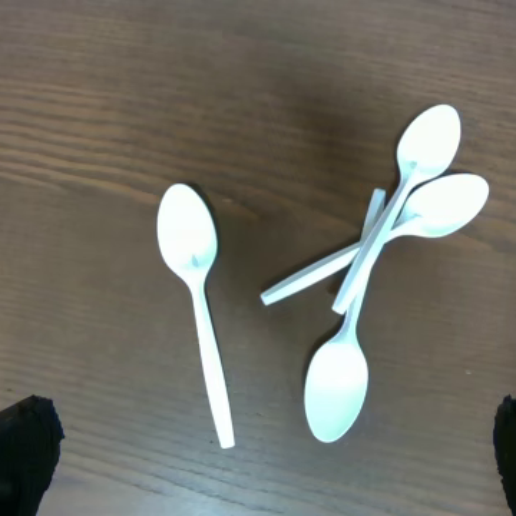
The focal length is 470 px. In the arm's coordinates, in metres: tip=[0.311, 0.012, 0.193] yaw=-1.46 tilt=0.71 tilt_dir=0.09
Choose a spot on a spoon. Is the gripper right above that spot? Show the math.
Spoon: at (187, 234)
Going straight down, the gripper lands at: (261, 395)
Gap right in the picture ≈ -0.049 m
Gap up in the picture ≈ 0.100 m
Picture right, in the arm's axes = (cos(yaw), sin(yaw)) = (cos(-1.46), sin(-1.46)) = (0.111, -0.994)
Picture up, in the arm's axes = (-sin(yaw), cos(yaw)) = (0.994, 0.111)
Move = gap right · picture right + gap up · picture up = -0.049 · (0.111, -0.994) + 0.100 · (0.994, 0.111) = (0.094, 0.060) m
Goal = tip + move = (0.311, 0.012) + (0.094, 0.060) = (0.405, 0.072) m
Length of the move = √(0.094² + 0.060²) = 0.112 m
Lined up (within 0.02 m)? 0.112 ≥ 0.02, so no
